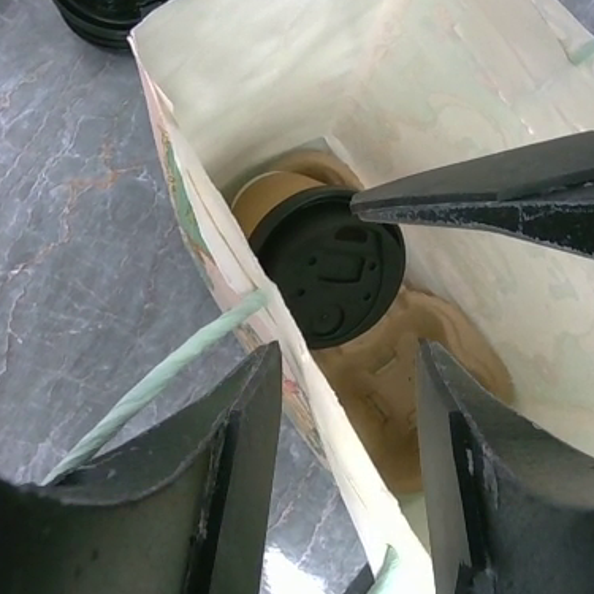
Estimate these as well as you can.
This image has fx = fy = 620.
Tool tip moves 6 centimetres along its heading. Still short of the black lid near x=336, y=265 afterwards?
Answer: yes
Quick one: lateral offset from the jaws to the black lid near x=336, y=265 (cm)?
Answer: left 0.7 centimetres
From the wrist camera, does the bag near x=385, y=40 show up left or right of the gripper?
Answer: right
